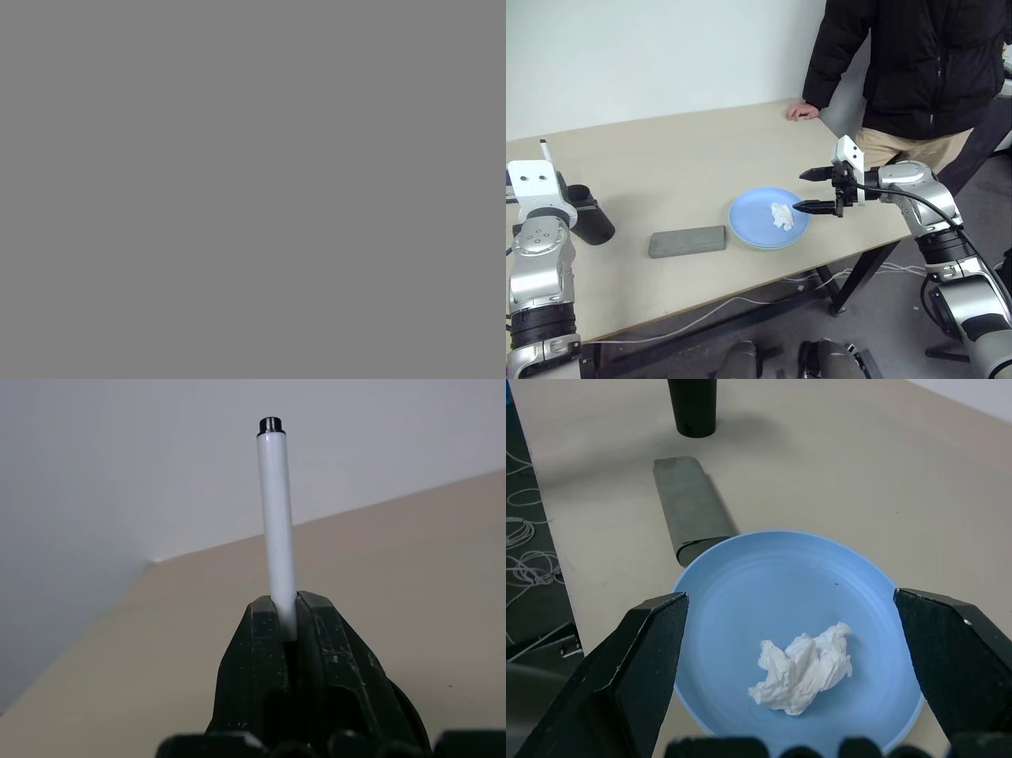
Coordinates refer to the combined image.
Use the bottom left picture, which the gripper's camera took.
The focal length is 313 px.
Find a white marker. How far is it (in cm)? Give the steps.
Pixel: (276, 522)
Edges: (269, 417), (287, 639)
Size in the image = √((287 − 269)² + (639 − 417)²) = 223 px
True size ≈ 6.2 cm
Depth = focal length × true size / size in the image = 313 × 6.2 / 223 = 8.7 cm
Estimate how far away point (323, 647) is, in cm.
6.6
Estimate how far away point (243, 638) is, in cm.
7.1
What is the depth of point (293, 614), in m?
0.09
